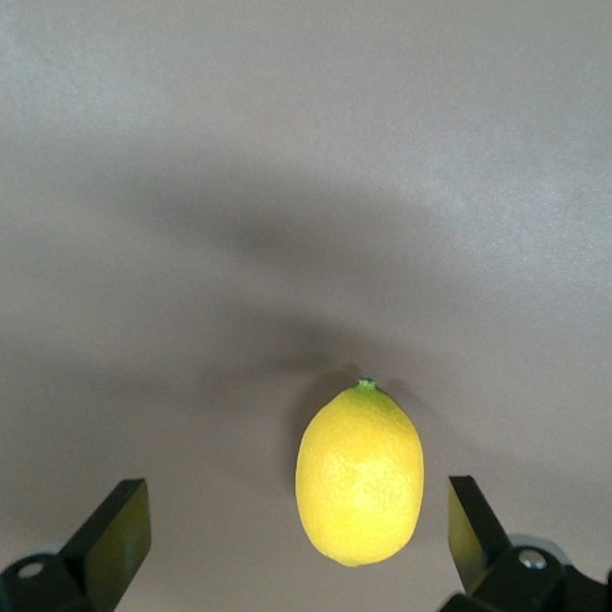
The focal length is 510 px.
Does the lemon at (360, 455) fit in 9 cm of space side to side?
yes
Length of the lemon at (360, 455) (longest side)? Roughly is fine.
8 cm
